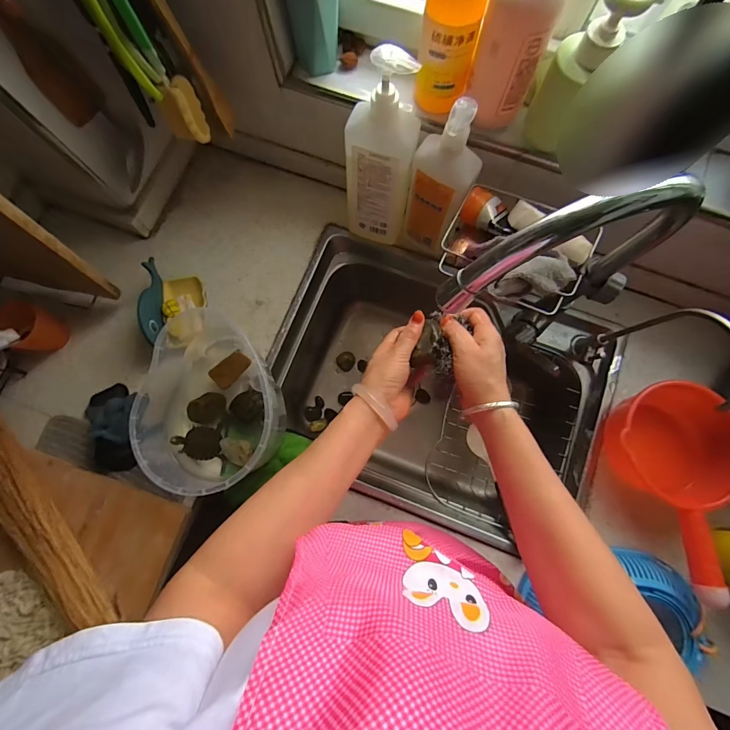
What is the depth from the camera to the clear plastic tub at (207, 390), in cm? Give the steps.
Edges: (202, 308), (202, 497)
Physical size across the view ≈ 28.9 cm
Size in the image = 497 - 308 = 189 px
Focal length ≈ 350 px
Depth = focal length · physical size / size in the image = 350 · 28.9 / 189 = 53.5 cm
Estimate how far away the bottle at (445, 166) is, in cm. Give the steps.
Edges: (477, 103), (405, 247)
Physical size across the view ≈ 23.6 cm
Size in the image = √((477 - 405)² + (247 - 103)²) = 161 px
Depth = focal length · physical size / size in the image = 350 · 23.6 / 161 = 51.3 cm
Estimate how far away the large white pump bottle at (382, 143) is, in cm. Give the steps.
Edges: (398, 46), (362, 237)
Physical size across the view ≈ 28.4 cm
Size in the image = √((398 - 362)² + (237 - 46)²) = 194 px
Depth = focal length · physical size / size in the image = 350 · 28.4 / 194 = 51.2 cm
